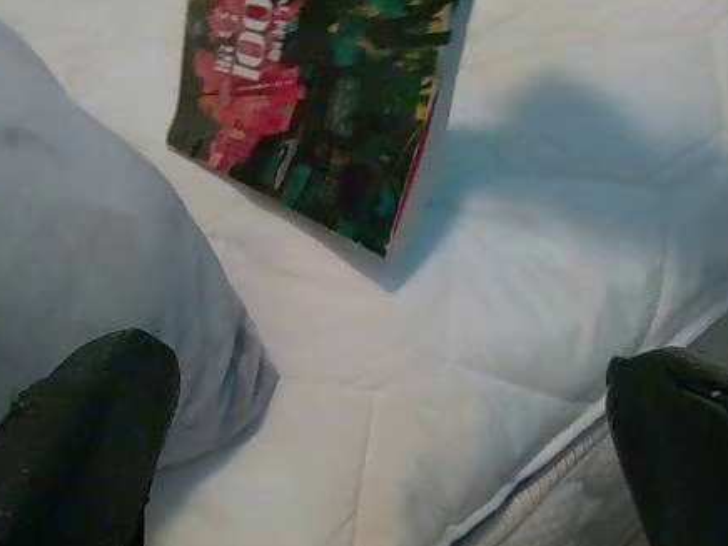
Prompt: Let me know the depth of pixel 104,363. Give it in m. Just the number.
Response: 0.084

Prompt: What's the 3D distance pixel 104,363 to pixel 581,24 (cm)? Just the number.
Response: 43.6

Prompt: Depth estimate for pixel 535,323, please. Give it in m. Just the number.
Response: 0.348

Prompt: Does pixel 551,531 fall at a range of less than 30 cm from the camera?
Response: No

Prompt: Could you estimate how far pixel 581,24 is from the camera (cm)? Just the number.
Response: 44.9

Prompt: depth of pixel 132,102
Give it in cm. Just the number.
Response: 49.2

